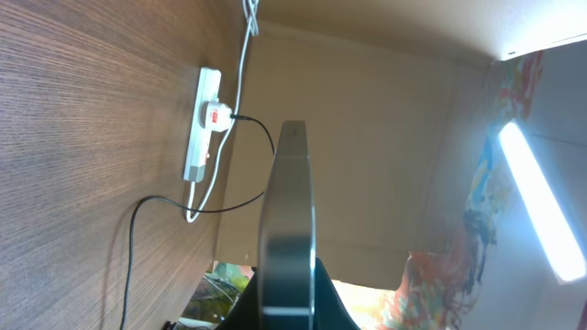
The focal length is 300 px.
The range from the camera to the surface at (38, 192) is 21.6 centimetres.
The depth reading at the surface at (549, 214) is 182.8 centimetres.
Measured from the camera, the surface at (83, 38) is 22.9 centimetres away.
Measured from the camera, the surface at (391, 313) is 269.2 centimetres away.
